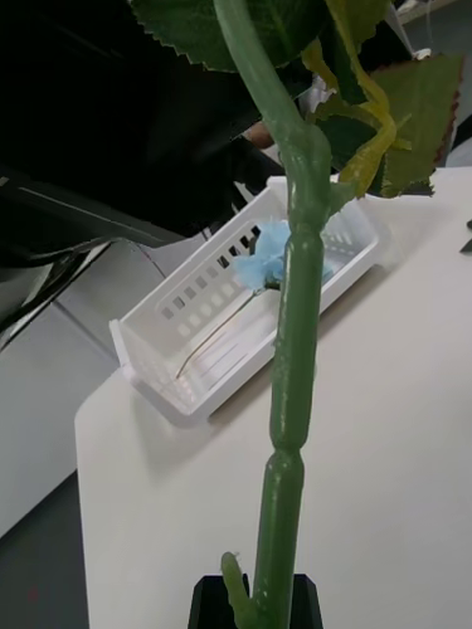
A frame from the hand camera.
[INFO] the blue flower seen at (x=266, y=254) vs the point at (x=16, y=438) nearer camera: blue flower seen at (x=266, y=254)
[INFO] the point at (x=408, y=551) vs the point at (x=82, y=488) nearer camera: point at (x=408, y=551)
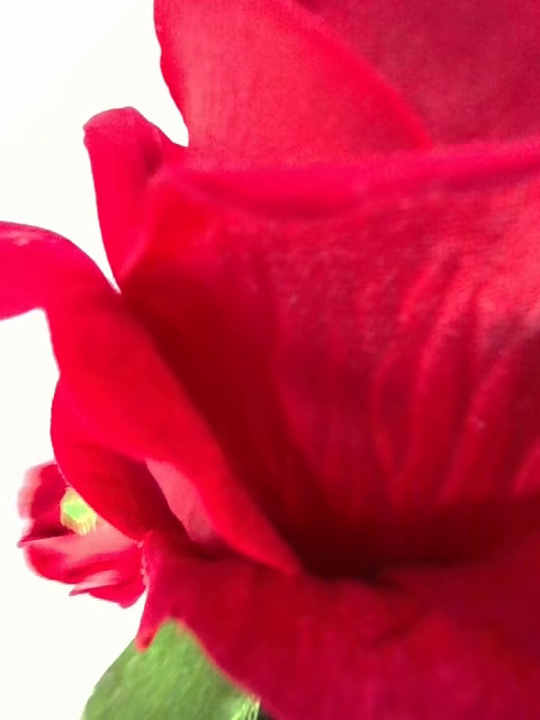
[INFO] the point at (x=72, y=623) vs the point at (x=45, y=79) nearer camera: point at (x=45, y=79)
[INFO] the point at (x=36, y=646) vs the point at (x=27, y=28) nearer camera: point at (x=27, y=28)
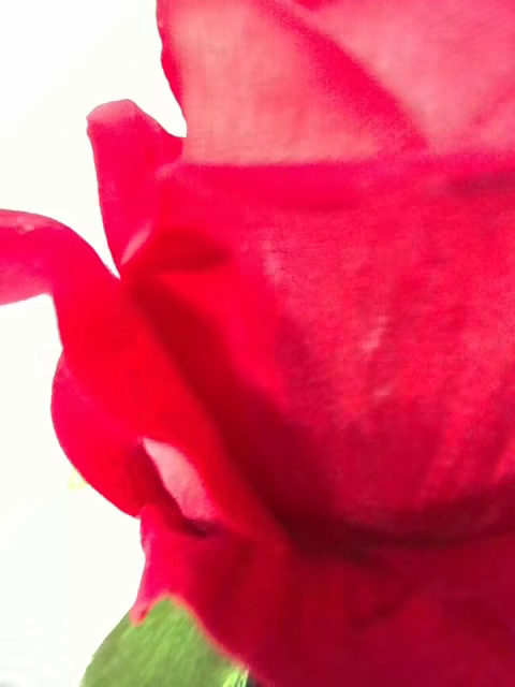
[INFO] the point at (x=16, y=333) vs the point at (x=45, y=654) nearer camera: point at (x=16, y=333)
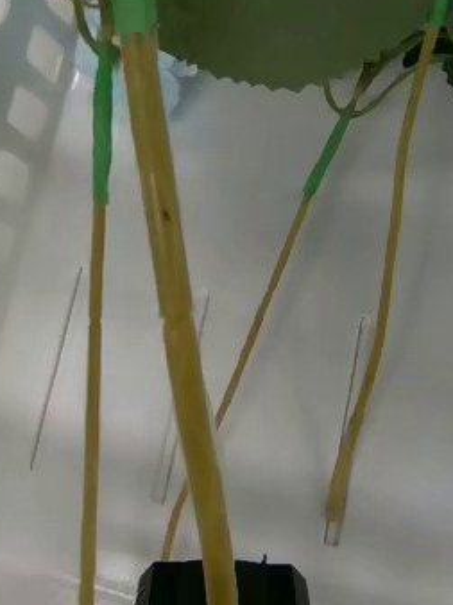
[INFO] the point at (x=439, y=503) vs the point at (x=13, y=333) nearer camera: point at (x=439, y=503)
